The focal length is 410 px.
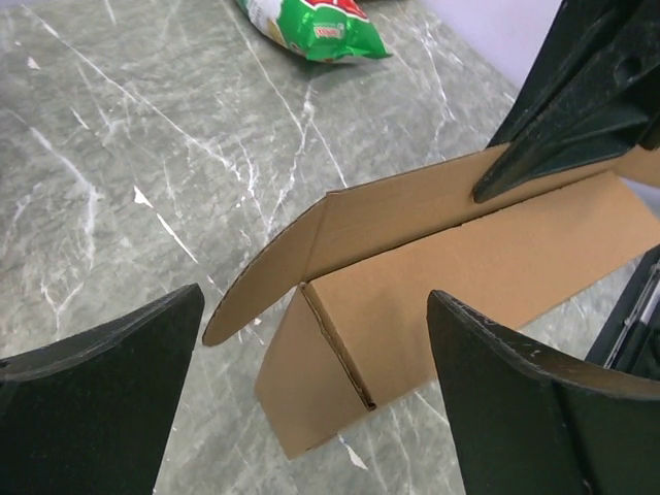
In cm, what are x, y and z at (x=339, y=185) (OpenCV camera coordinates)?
(1.3, -7.3, 45.7)

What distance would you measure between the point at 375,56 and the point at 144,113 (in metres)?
0.310

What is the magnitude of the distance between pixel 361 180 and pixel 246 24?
0.919 ft

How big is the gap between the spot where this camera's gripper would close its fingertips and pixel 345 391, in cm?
4.9

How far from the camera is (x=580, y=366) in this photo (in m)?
0.081

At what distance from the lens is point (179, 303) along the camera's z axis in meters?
0.129

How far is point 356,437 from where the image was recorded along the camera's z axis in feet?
1.099

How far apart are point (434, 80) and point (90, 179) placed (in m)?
0.487

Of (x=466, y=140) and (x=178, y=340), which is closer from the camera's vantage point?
(x=178, y=340)

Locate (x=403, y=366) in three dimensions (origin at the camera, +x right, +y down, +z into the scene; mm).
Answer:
(31, 49, 168)

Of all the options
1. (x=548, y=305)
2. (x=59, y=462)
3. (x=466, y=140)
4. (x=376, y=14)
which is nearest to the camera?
(x=59, y=462)

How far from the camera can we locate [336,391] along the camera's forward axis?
7.08 inches

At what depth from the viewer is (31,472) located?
0.227 feet

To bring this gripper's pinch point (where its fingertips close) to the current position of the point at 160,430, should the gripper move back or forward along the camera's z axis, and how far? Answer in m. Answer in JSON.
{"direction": "back", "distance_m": 0.033}

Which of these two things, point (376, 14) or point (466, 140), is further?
point (376, 14)

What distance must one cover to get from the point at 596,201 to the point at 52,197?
0.433 metres

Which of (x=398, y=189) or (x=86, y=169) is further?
(x=86, y=169)

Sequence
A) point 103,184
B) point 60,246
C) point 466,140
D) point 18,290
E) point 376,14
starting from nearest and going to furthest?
point 18,290, point 60,246, point 103,184, point 466,140, point 376,14

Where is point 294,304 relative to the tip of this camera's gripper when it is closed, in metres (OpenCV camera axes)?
(-0.010, 0.008, 0.038)

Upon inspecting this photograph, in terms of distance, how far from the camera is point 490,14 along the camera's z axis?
676mm

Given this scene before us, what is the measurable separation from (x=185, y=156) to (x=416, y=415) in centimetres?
33.7

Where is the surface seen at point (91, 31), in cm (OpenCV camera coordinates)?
(-27.2, -25.1, 45.7)

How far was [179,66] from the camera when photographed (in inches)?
18.55

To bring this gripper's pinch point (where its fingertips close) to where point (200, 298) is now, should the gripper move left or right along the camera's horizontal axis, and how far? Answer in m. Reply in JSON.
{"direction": "left", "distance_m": 0.042}

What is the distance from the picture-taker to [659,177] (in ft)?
0.957

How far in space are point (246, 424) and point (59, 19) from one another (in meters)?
0.485

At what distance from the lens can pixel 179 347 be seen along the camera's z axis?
0.425ft
